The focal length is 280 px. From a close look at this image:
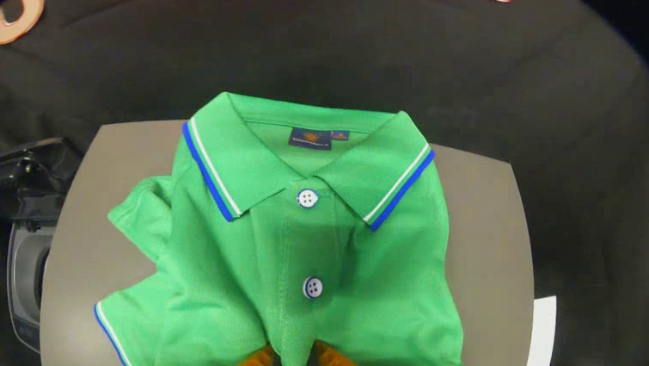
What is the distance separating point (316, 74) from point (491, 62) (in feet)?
1.470

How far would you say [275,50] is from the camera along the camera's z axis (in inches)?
22.07

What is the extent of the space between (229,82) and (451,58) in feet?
1.792

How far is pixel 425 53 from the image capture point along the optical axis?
549mm

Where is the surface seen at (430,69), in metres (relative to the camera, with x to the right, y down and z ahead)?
(0.260, -0.328, 0.586)

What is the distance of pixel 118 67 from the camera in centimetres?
51.4

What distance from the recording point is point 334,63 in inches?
23.58

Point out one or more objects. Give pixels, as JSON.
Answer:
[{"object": "grey table", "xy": [82, 287]}, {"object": "green polo shirt", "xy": [288, 261]}, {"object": "washing machine", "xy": [26, 261]}]

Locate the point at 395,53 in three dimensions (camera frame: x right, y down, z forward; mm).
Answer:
(170, -352, 563)

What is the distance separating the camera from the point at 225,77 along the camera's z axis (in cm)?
61.8

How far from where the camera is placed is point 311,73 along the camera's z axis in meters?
0.625

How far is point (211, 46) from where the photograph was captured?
528mm

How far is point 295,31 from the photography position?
0.515 m
